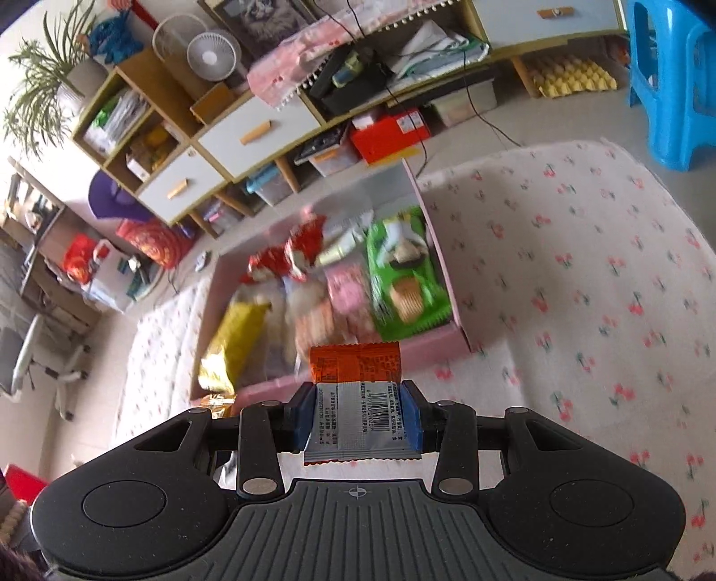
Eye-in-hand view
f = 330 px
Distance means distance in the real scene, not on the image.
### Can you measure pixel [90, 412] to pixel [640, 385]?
~80.1 inches

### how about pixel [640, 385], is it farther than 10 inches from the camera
no

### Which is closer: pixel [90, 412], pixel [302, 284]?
pixel [302, 284]

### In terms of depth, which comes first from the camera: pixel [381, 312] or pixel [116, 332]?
pixel [381, 312]

